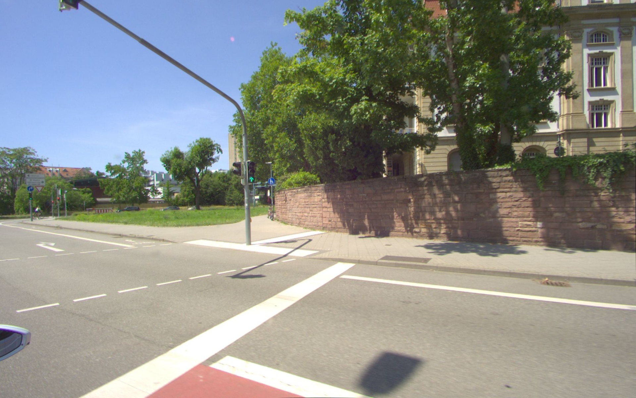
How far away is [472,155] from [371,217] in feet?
15.0

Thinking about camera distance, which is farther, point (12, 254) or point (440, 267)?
point (12, 254)

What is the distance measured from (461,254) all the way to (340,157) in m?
6.38

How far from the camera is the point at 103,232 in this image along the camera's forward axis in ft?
66.1

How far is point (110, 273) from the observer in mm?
7656

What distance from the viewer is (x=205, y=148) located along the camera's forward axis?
48775mm

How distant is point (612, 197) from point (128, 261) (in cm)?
1352

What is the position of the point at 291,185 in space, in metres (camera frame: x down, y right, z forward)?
(-1.20, -1.77, 20.97)

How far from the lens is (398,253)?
31.2 feet

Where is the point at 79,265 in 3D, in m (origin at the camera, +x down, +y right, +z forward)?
(1.54, -6.34, 8.64)

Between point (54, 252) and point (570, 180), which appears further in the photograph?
point (54, 252)

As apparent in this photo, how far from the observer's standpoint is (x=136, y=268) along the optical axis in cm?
813

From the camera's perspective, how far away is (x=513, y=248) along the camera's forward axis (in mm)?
9775

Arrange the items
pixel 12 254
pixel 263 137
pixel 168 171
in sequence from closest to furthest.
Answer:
1. pixel 12 254
2. pixel 263 137
3. pixel 168 171

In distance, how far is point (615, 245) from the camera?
8.78 meters

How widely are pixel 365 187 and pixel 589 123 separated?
23420mm

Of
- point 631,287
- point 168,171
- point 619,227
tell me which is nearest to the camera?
point 631,287

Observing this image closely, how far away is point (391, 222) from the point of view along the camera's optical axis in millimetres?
13162

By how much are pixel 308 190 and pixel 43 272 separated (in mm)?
12142

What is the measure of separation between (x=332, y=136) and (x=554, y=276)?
916cm

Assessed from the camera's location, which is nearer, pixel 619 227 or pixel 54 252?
pixel 619 227

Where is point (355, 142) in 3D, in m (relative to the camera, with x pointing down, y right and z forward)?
(-2.66, 1.62, 14.32)

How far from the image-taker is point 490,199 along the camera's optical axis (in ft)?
34.8
